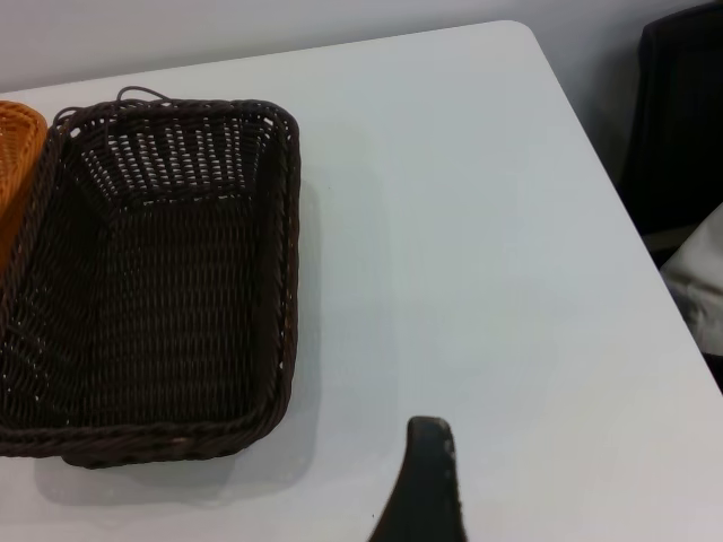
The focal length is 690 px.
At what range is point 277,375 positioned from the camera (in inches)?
17.10

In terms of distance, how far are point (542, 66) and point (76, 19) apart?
0.496 meters

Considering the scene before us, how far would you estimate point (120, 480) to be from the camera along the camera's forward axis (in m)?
0.498

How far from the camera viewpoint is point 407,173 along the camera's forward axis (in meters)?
0.647

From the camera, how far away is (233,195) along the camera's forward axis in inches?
25.01

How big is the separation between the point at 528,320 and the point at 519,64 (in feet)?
1.028

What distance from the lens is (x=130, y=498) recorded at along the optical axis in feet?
1.608

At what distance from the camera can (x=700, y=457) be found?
47.6 centimetres

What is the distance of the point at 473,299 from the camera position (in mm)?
563

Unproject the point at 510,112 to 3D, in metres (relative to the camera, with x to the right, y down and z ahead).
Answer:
(0.153, -0.163, 0.685)

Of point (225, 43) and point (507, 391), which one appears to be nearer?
point (507, 391)

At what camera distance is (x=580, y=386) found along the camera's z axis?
51.3cm

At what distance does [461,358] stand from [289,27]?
449mm

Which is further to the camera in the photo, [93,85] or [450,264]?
[93,85]

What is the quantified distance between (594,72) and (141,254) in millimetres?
626

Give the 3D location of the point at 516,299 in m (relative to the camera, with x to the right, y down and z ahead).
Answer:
(0.131, 0.019, 0.560)

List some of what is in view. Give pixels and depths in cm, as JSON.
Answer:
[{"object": "black basket", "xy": [158, 283], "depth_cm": 58.1}]
